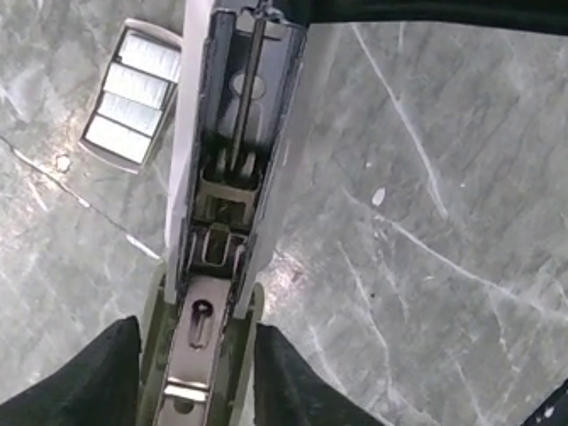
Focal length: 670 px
Camera distance of the spot at (217, 129)? Give it in centimetres. ~12.8 centimeters.
Distance of the spot at (329, 117) relative to the spot at (324, 194)? Give it in centimetres. ~3.4 centimeters.
I'd like to know the distance between the spot at (314, 134) and the spot at (89, 114). Give it in centimetres. ~10.0 centimeters.
How far does the spot at (324, 194) lie from the point of view of this shot? Give it in centimetres. ~30.5 centimeters.
